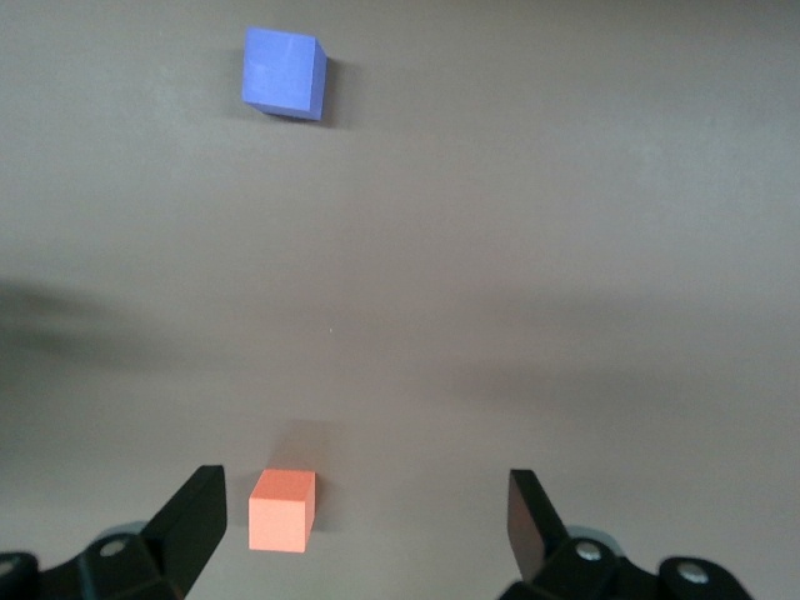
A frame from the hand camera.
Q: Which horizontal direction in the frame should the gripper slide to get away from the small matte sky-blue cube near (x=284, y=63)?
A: right
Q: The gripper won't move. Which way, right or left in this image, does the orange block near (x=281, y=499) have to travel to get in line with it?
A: right
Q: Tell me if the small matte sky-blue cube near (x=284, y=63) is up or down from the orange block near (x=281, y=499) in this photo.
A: up
